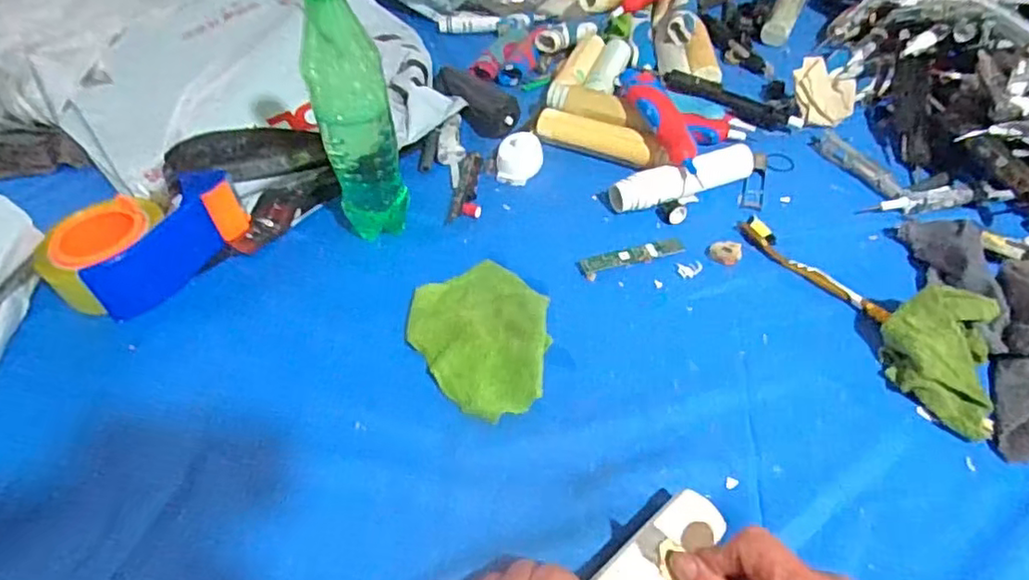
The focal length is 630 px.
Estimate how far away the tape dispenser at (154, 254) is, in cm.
56.3
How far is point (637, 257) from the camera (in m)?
0.554
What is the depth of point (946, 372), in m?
0.439
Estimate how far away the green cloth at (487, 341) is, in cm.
50.0
